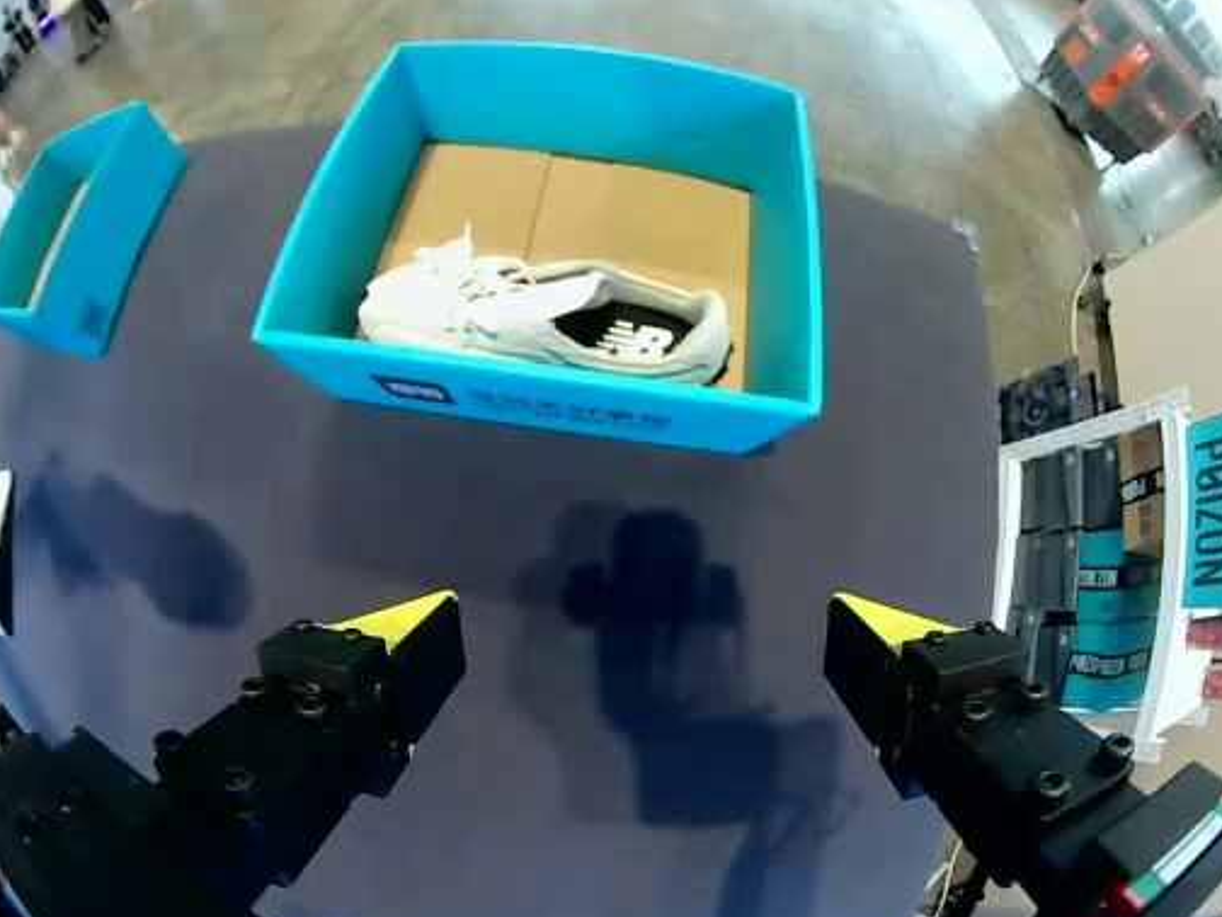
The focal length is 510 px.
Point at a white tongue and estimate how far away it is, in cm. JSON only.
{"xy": [551, 299], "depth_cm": 31.7}
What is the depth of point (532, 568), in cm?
38.7
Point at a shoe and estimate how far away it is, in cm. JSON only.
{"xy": [449, 311], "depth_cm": 33.2}
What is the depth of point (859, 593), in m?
0.419
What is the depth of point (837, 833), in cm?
35.5
